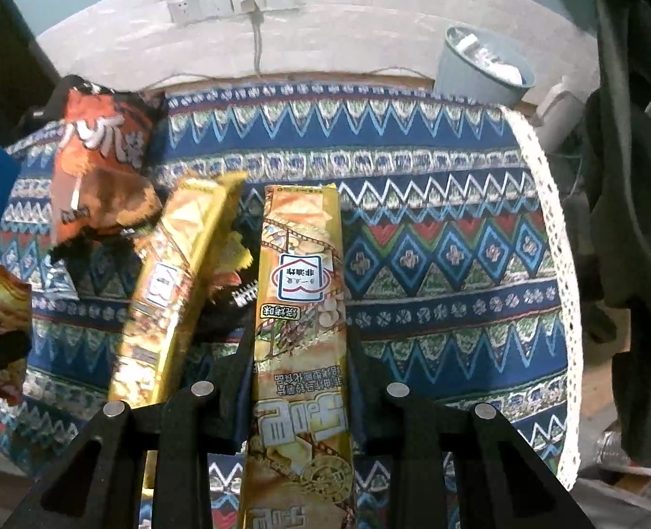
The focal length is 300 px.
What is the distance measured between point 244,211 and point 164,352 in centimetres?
12.6

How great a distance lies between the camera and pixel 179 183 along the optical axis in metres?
0.165

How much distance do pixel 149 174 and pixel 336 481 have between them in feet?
0.885

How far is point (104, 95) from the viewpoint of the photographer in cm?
17.2

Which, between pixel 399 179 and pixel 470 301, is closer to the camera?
pixel 470 301

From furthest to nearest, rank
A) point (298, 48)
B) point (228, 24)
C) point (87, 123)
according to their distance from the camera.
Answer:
point (298, 48), point (228, 24), point (87, 123)

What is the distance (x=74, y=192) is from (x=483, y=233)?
309 millimetres

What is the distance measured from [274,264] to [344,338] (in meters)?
0.042

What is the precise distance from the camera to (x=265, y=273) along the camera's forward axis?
11.7 centimetres

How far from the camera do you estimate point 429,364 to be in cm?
18.8

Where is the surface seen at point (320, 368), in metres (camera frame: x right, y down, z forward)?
(-0.001, 0.036, 0.097)

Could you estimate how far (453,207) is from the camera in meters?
0.221

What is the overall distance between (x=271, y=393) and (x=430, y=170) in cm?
21.4

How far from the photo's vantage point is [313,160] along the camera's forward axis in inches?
9.29

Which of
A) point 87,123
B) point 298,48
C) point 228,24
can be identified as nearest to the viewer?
point 87,123

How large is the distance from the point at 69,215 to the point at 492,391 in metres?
0.325

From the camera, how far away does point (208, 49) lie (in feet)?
2.055

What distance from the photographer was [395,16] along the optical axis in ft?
1.790

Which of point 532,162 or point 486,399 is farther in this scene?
point 532,162

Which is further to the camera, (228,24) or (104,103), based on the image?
(228,24)

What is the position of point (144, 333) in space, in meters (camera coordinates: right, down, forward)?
(-0.103, 0.040, 0.143)

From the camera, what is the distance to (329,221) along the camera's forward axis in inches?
5.42

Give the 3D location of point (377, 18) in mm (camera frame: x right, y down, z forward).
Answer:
(151, -625, 559)
